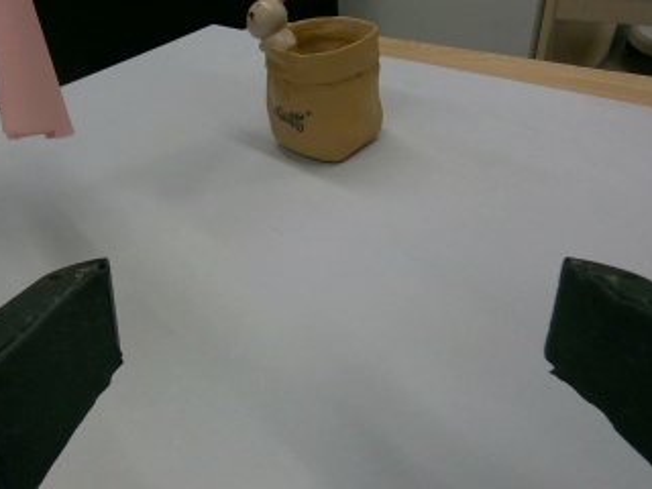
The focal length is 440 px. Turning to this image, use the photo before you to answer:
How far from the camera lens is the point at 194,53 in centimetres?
55.4

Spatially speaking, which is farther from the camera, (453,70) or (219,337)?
(453,70)

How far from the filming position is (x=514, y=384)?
0.18 m

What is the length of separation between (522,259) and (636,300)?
15.6 centimetres

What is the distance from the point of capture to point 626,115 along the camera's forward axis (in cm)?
31.4

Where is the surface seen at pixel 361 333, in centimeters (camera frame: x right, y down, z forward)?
(1.6, 4.0, 20.3)

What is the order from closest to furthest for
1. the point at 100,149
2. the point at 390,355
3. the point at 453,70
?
the point at 390,355 < the point at 100,149 < the point at 453,70

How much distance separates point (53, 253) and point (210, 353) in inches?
5.87

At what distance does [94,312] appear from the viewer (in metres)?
0.08

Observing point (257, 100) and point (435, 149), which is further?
point (257, 100)

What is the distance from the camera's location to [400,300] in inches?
8.45

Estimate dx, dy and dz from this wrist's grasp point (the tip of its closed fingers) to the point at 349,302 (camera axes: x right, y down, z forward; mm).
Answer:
(11, 22, 104)

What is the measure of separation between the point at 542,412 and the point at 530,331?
0.122 feet

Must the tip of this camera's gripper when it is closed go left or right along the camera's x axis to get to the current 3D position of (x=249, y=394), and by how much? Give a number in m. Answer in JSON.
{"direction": "left", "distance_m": 0.032}

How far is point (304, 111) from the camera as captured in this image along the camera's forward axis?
0.29 meters

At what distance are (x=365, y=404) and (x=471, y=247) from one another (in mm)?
104

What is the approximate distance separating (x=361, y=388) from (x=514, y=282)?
9.1cm

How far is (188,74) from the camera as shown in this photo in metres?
0.49

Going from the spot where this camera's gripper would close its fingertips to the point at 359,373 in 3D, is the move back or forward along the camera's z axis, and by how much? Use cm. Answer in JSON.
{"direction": "forward", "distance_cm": 7.5}

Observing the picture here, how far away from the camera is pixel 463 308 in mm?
207

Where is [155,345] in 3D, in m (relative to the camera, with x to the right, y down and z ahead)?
(-0.083, 0.049, 0.210)

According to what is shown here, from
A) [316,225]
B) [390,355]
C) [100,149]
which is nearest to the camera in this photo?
[390,355]

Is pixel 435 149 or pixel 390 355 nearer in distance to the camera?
pixel 390 355

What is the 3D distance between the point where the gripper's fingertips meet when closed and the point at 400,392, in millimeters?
90

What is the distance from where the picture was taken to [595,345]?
0.276ft

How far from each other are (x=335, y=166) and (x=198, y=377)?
0.18 metres

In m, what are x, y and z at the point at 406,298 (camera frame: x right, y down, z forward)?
(0.038, 0.026, 0.215)
